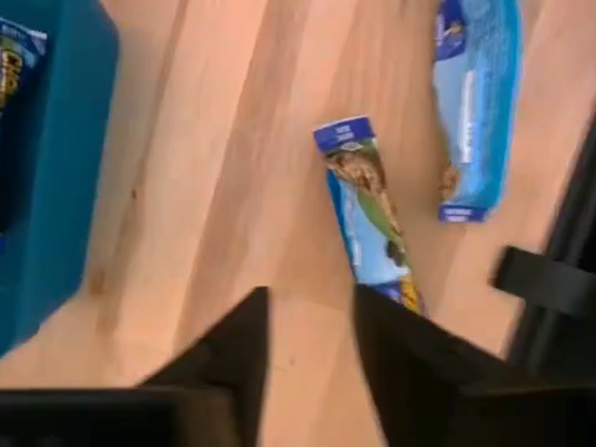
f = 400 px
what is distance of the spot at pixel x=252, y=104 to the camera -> The spot at pixel x=252, y=104 sits 22.0 cm from the camera.
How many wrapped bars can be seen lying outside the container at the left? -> Two wrapped bars are lying outside the container.
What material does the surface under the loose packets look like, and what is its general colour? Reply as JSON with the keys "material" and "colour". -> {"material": "wood", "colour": "light brown"}
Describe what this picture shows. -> Two wrapped snack bars with blue on their packaging lie on a light wooden surface, one near the middle and one at the upper right. A blue container at the left edge has another wrapped packet in it. Blurry black gripper fingers reach in from the bottom, and a black bar runs along the right side.
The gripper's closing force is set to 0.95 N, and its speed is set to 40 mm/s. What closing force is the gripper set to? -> The gripper's closing force is set to 0.95 N.
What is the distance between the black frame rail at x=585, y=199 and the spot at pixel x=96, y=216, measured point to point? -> Taking depth into account, the black frame rail at x=585, y=199 and the spot at pixel x=96, y=216 are 27.0 cm apart.
